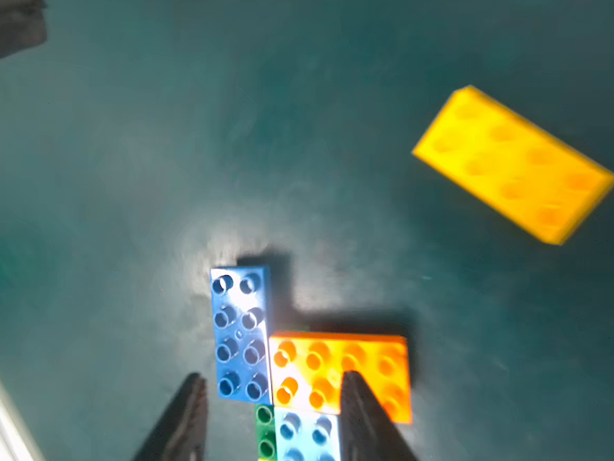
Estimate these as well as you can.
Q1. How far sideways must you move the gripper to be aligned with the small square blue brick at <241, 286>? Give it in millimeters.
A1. left: 10 millimeters

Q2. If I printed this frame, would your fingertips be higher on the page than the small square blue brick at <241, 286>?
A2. no

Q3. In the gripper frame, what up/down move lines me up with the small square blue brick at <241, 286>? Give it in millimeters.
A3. down: 36 millimeters

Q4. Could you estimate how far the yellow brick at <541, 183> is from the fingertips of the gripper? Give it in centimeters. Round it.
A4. 14 centimeters

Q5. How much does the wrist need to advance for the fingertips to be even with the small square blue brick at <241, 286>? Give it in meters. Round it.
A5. 0.09 meters

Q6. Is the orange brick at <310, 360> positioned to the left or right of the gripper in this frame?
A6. right

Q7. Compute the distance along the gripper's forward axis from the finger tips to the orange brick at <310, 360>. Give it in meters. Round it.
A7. 0.06 meters

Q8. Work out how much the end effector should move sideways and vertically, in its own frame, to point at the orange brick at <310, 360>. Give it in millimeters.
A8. right: 25 millimeters and down: 56 millimeters

